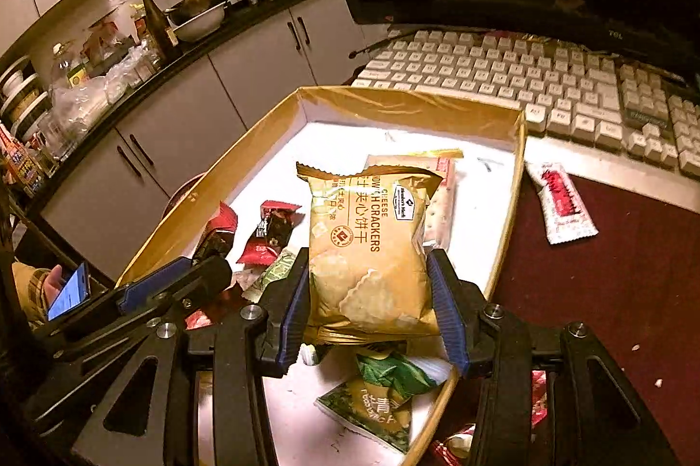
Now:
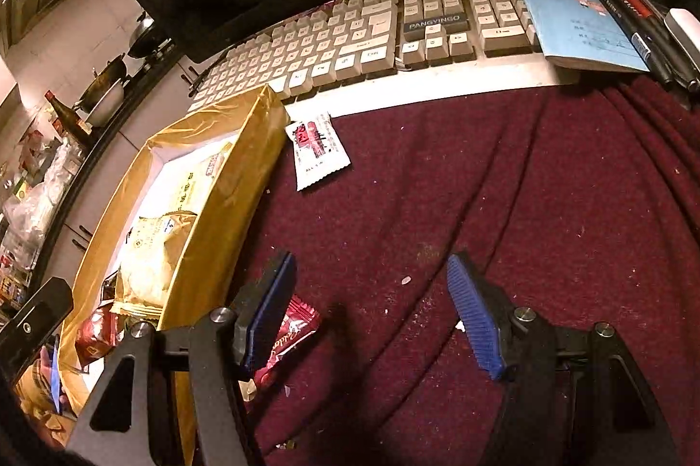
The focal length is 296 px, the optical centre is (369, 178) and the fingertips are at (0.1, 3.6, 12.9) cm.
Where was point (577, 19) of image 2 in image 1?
out of view
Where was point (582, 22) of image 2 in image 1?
out of view
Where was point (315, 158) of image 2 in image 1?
[566, 214]
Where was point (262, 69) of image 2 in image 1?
[479, 78]
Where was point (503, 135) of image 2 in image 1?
[693, 252]
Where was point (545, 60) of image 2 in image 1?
out of view
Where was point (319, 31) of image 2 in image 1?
[547, 70]
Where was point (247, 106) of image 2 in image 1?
[480, 117]
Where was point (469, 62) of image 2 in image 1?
[668, 172]
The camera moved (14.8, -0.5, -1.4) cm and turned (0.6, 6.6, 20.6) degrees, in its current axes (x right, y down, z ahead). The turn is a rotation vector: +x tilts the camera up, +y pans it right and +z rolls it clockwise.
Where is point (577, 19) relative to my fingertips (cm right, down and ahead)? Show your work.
Match in image 1: out of view, so can't triangulate
Depth by eye ≈ 14.5 cm
Right of the camera ≈ 14.5 cm
Down from the camera ≈ -11.0 cm
Offset = (right, down, depth) - fingertips = (14.5, -11.0, 14.5) - (0.1, 3.6, 12.9) = (14.4, -14.6, 1.6) cm
Between the fingers? no
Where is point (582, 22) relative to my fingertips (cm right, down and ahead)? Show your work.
Match in image 1: out of view, so can't triangulate
Depth by eye ≈ 14.3 cm
Right of the camera ≈ 14.7 cm
Down from the camera ≈ -10.7 cm
Offset = (right, down, depth) - fingertips = (14.7, -10.7, 14.3) - (0.1, 3.6, 12.9) = (14.6, -14.3, 1.4) cm
Between the fingers? no
